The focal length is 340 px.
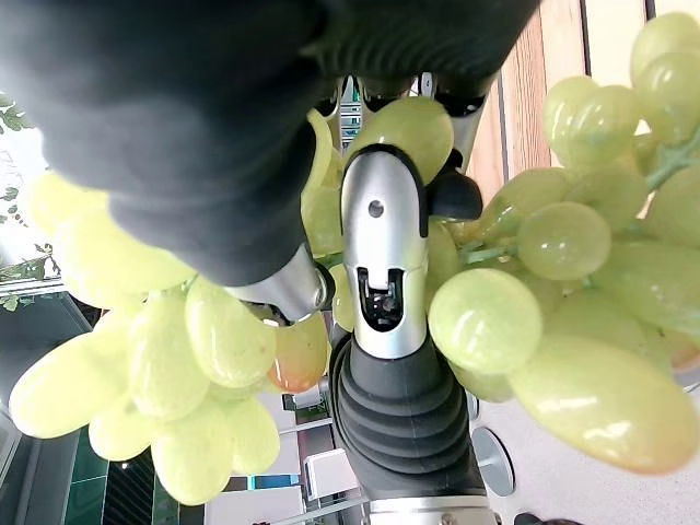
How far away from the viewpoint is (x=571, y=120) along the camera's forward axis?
0.103 m

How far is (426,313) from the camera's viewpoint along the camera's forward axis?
11.5cm

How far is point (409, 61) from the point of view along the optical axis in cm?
6.5

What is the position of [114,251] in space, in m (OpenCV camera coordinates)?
(-0.060, -0.008, 0.095)

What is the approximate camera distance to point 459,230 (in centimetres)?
12.4

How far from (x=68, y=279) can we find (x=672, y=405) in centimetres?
15.1

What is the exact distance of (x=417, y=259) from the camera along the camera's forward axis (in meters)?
0.098

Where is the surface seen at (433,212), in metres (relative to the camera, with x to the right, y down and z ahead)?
(0.029, -0.019, 0.099)

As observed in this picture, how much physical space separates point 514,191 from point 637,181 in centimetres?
3.1

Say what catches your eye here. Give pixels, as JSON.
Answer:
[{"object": "grapes", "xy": [569, 318]}]

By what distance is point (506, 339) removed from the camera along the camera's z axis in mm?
83

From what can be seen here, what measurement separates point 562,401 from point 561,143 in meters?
0.077

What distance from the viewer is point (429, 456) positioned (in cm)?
13.9

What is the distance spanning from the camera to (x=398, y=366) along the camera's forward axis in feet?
0.396

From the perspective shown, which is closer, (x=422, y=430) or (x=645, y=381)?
(x=645, y=381)

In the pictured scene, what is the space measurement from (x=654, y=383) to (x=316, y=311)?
81mm

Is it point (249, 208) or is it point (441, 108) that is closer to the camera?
point (249, 208)
